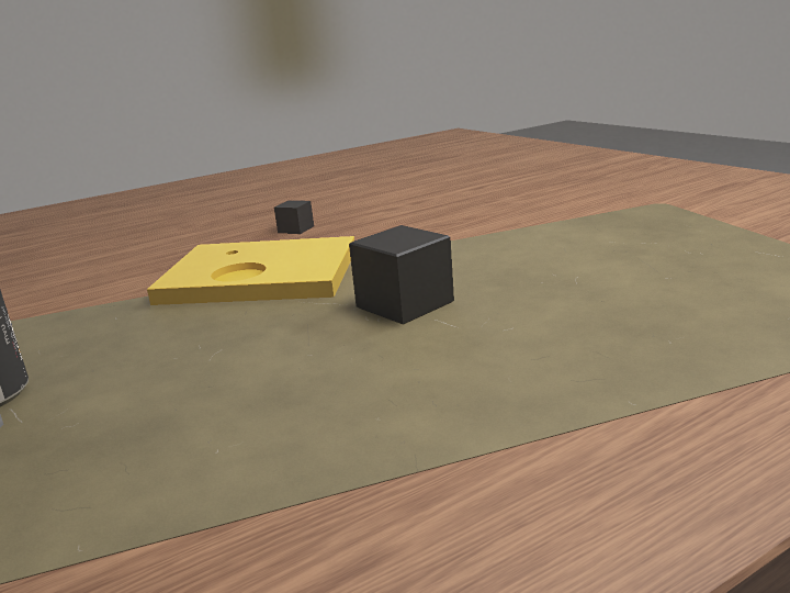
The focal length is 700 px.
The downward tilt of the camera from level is 22 degrees.
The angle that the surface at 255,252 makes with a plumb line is 90 degrees.
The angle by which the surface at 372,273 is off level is 90 degrees.
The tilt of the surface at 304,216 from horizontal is 90 degrees.
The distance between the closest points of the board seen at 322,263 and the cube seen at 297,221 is 0.06 metres.
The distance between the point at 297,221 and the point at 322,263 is 0.14 metres.
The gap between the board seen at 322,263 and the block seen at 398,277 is 0.03 metres.
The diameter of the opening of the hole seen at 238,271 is 0.04 metres.
